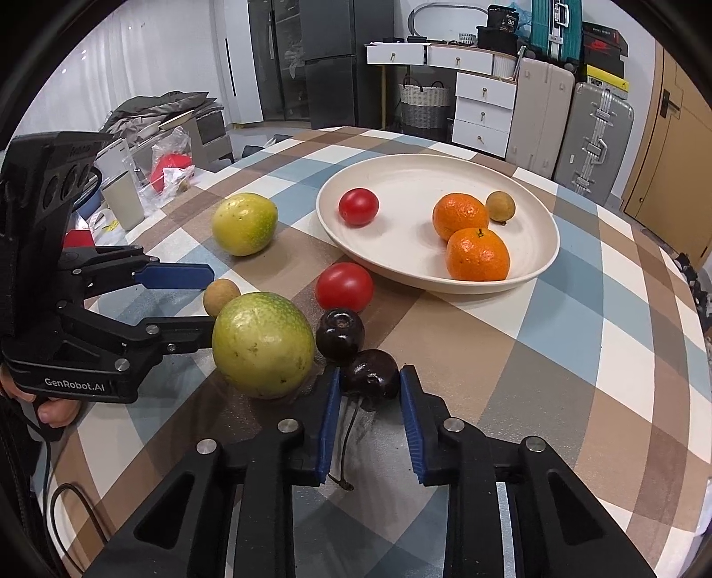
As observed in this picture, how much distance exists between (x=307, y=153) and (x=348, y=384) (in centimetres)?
39.0

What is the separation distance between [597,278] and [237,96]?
388.6 cm

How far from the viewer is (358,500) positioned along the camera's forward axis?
107 millimetres

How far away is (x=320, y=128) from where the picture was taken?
2.042m

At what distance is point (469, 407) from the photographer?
0.135 m

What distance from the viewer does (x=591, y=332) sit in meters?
0.160

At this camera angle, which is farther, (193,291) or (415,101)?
(415,101)

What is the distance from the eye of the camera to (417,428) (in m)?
0.079

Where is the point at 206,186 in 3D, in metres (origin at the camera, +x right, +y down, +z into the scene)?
(-0.246, -0.183, 0.330)

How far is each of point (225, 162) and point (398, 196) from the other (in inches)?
75.24

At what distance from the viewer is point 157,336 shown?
0.084 metres

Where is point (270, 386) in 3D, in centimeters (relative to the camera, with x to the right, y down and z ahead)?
(-4.3, 3.4, 11.0)

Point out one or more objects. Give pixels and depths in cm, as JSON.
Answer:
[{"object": "green fruit", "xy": [263, 344], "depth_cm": 10.5}, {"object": "red tomato", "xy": [343, 286], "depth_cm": 15.3}, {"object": "cream plate", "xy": [400, 177], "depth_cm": 27.9}]

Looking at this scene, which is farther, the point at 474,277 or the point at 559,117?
the point at 559,117

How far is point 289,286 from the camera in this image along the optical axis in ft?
0.628

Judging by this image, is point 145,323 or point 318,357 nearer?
point 145,323

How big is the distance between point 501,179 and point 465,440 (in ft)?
0.939

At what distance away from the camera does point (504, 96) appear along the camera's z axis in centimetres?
109.4
